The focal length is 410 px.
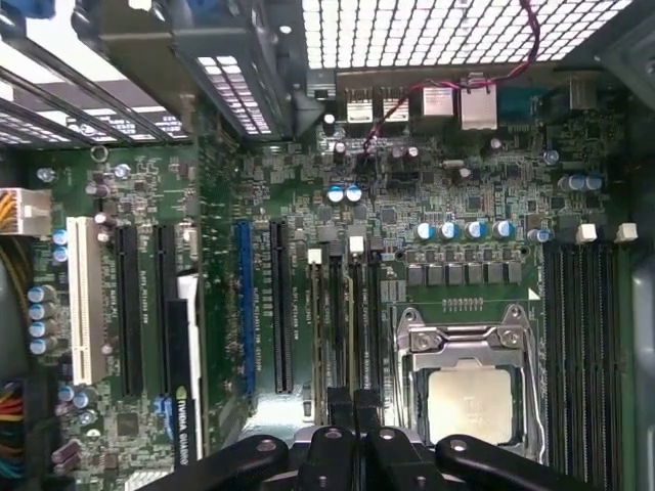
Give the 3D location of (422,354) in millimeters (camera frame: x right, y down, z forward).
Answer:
(50, 53, 210)

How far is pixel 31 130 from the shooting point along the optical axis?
0.184 metres

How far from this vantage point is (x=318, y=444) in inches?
4.20

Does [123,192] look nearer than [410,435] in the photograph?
No

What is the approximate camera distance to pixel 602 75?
189 millimetres

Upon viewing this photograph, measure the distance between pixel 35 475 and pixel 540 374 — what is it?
10.30 inches

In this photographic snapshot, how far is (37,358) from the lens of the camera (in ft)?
0.701

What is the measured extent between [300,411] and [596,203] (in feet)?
0.633

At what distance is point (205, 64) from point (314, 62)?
0.062 metres

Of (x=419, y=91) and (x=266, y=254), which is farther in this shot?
(x=266, y=254)

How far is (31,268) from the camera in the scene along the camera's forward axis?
21.5cm

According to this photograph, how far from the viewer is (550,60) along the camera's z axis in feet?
0.577

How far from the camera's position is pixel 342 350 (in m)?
0.213

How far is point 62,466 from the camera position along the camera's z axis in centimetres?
20.8

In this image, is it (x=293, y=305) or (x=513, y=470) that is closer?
(x=513, y=470)

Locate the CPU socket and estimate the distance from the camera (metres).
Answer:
(466, 378), 0.208 metres

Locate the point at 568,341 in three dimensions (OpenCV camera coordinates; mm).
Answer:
(129, 48, 214)
